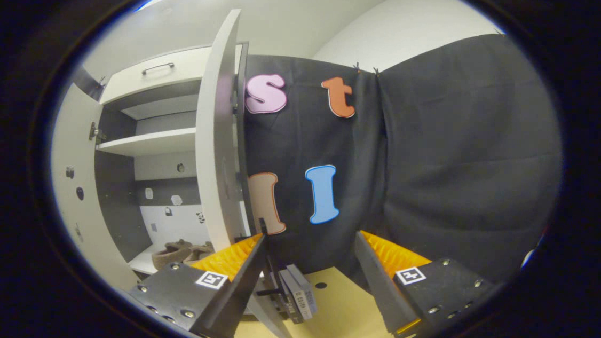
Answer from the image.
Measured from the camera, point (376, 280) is 7.8 cm away.
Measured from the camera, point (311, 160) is 75.9 cm away.
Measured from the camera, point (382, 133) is 87.7 cm away.
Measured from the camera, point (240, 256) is 10.6 cm away.
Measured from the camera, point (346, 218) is 81.2 cm away.
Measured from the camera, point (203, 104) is 12.0 cm away.
